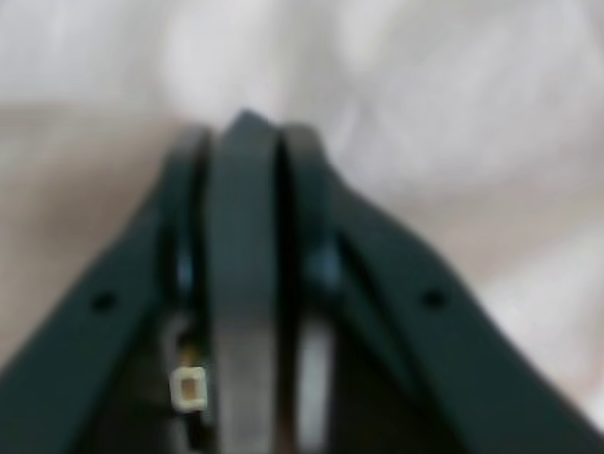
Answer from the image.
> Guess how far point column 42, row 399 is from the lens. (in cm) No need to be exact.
7 centimeters, roughly.
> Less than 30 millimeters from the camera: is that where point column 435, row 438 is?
No
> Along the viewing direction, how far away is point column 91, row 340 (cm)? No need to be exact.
8 centimeters or so.
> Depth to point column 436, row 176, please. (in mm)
Depth: 138 millimeters.
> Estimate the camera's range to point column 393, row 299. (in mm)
84 millimeters from the camera.
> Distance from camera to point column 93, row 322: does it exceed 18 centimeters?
No
